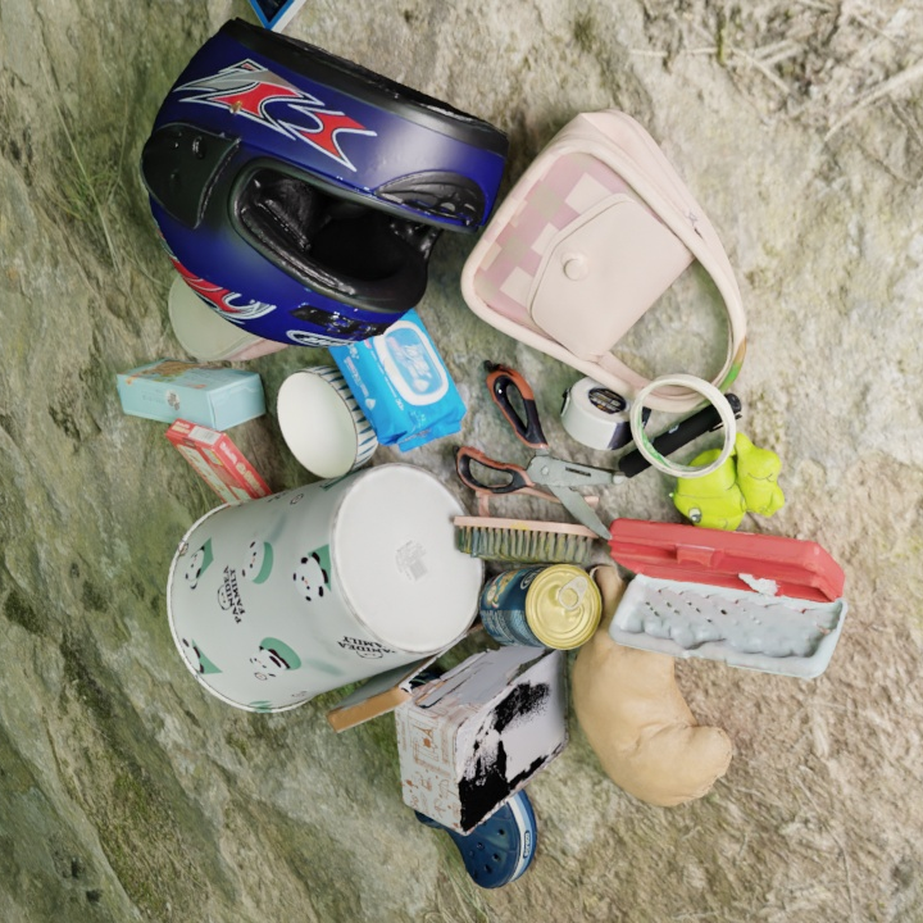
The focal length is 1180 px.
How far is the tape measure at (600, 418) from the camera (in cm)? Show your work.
Edge pixels: (593, 379), (593, 449)
Actual size across the view ≈ 5.9 cm
Size in the image = 449 − 379 = 70 px
Distance from the camera = focal length × actual size ÷ size in the image = 1180 × 5.9 ÷ 70 = 99.5 cm
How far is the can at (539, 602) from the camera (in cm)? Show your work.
Edge pixels: (478, 607), (601, 607)
Actual size across the view ≈ 11.4 cm
Size in the image = 601 − 478 = 123 px
Distance from the camera = focal length × actual size ÷ size in the image = 1180 × 11.4 ÷ 123 = 109.4 cm
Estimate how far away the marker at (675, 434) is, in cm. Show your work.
Edge pixels: (617, 470), (740, 400)
Actual size across the view ≈ 11.8 cm
Size in the image = √((740 − 617)² + (470 − 400)²) = 142 px
Distance from the camera = focal length × actual size ÷ size in the image = 1180 × 11.8 ÷ 142 = 98.1 cm
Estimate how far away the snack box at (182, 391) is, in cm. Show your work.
Edge pixels: (116, 385), (266, 404)
Actual size across the view ≈ 17.2 cm
Size in the image = √((266 − 116)² + (404 − 385)²) = 151 px
Distance from the camera = focal length × actual size ÷ size in the image = 1180 × 17.2 ÷ 151 = 134.4 cm
